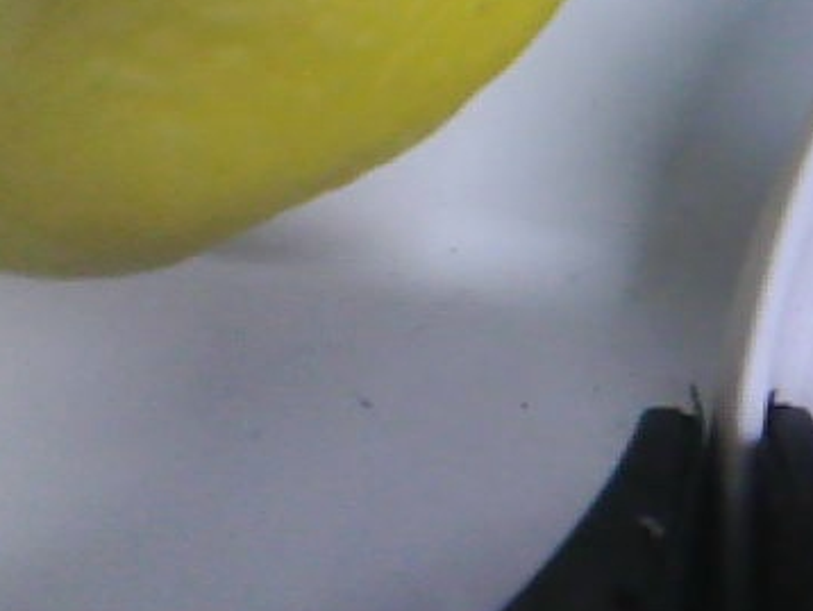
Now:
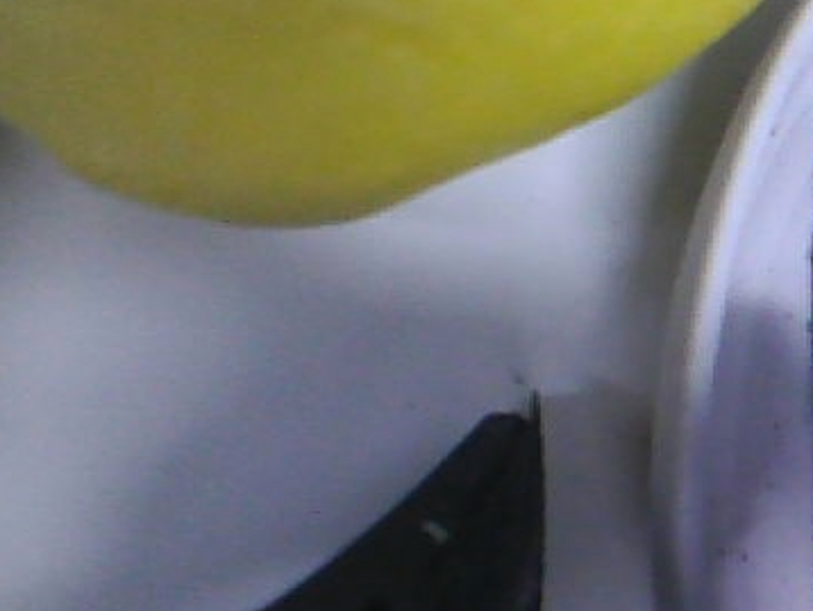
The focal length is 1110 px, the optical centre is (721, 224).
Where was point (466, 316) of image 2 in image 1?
[297, 353]
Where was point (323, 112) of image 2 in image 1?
[93, 177]
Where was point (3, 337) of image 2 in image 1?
out of view
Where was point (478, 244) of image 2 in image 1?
[305, 283]
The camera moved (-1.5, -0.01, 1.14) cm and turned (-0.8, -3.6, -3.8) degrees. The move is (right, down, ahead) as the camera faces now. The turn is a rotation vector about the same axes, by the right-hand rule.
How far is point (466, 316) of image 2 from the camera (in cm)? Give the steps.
Match in image 1: (297, 353)
Lens distortion: small
Without the rotation = (297, 353) rotated by (0.8, 3.6, 3.8) degrees = (369, 309)
Shift in x = 369 - 466 = -97 px
Pixels from centre = 369 - 721 = -352 px
Depth = (focal length * move right - pixels from centre * move ahead) / shift = (1110 * (-1.5) - (-352) * 1.14) / (-97) = (-1665 - (-401.28)) / (-97) = -1263.72 / (-97) = 13.0 cm
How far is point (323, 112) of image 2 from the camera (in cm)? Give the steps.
Match in image 1: (93, 177)
Lens distortion: small
Without the rotation = (93, 177) rotated by (0.8, 3.6, 3.8) degrees = (186, 125)
Shift in x = 186 - 323 = -137 px
Pixels from centre = 186 - 721 = -535 px
Depth = (focal length * move right - pixels from centre * move ahead) / shift = (1110 * (-1.5) - (-535) * 1.14) / (-137) = (-1665 - (-609.9)) / (-137) = -1055.1 / (-137) = 7.7 cm
